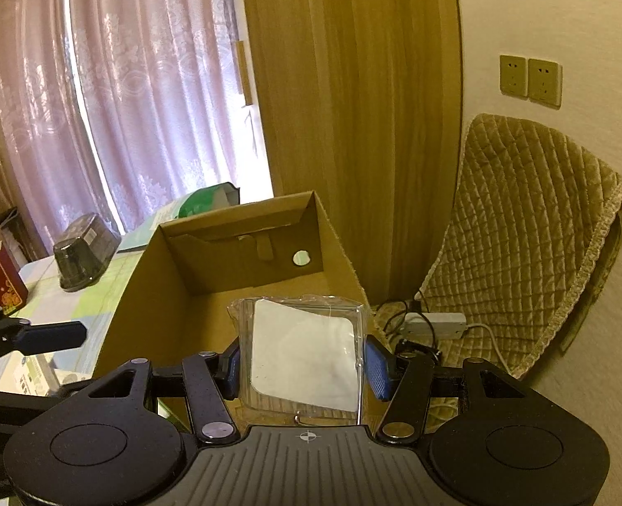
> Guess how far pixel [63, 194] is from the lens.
About 48.2 inches
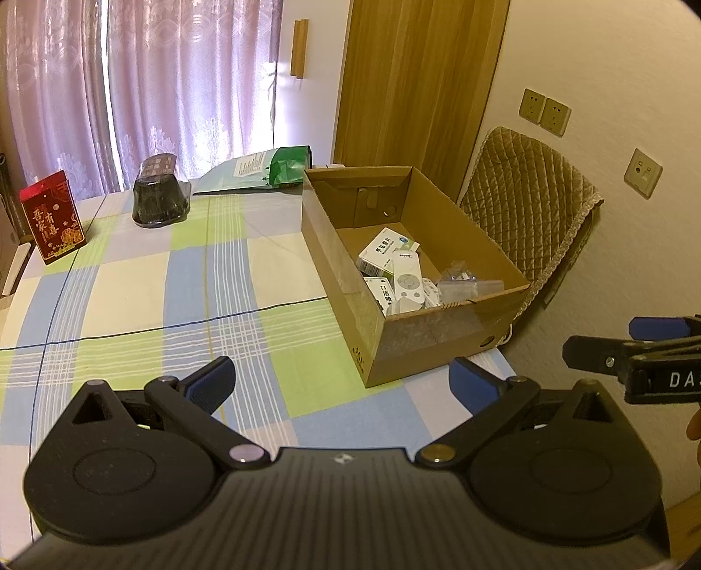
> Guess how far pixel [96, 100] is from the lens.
About 38.6 inches
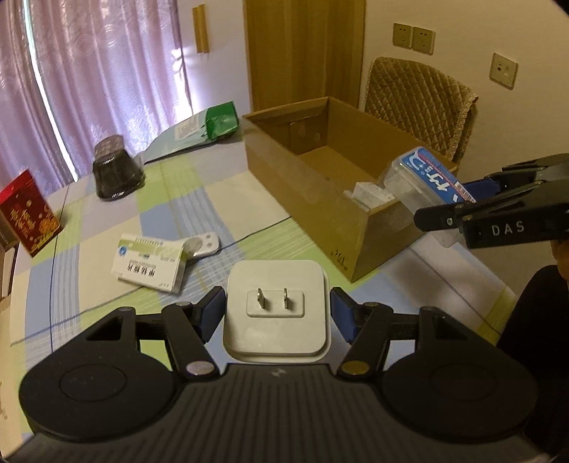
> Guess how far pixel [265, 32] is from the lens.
About 24.6 inches
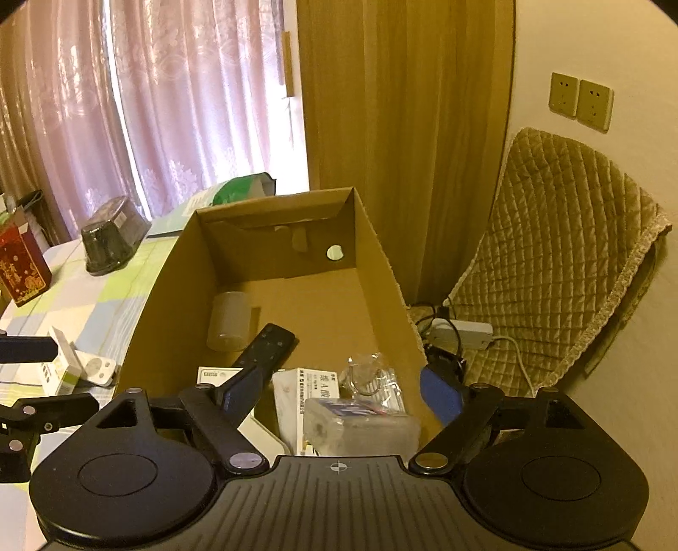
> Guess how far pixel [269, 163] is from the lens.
About 54.6 inches
